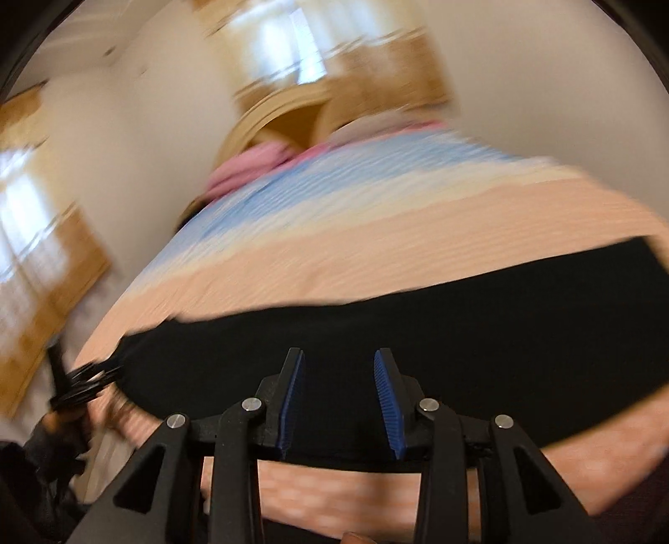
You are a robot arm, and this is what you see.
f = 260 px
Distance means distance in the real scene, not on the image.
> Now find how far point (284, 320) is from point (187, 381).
approximately 0.156 meters
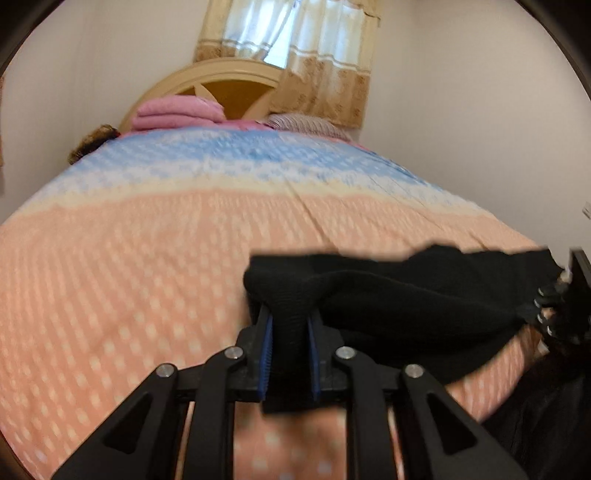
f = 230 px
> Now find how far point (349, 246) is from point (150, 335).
approximately 0.251 meters
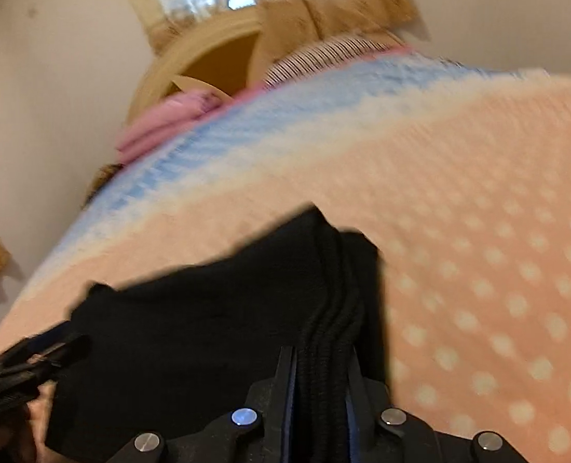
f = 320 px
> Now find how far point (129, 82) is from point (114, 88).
approximately 0.136 meters
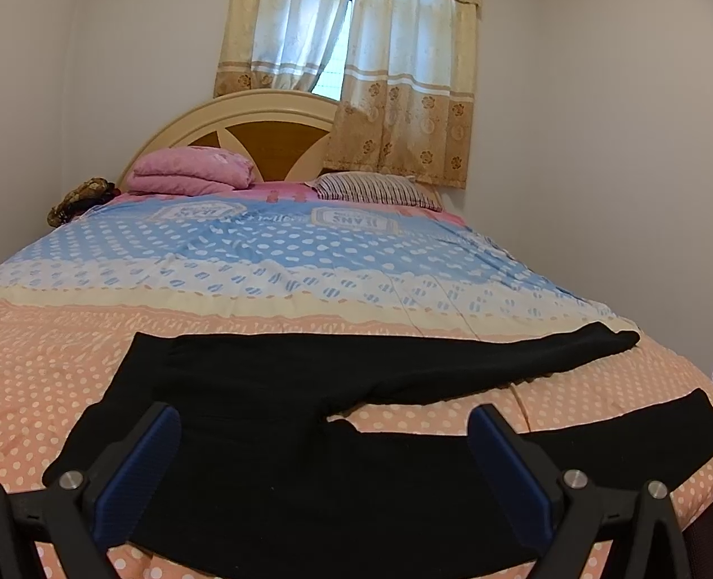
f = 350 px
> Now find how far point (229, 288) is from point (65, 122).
approximately 2.146 meters
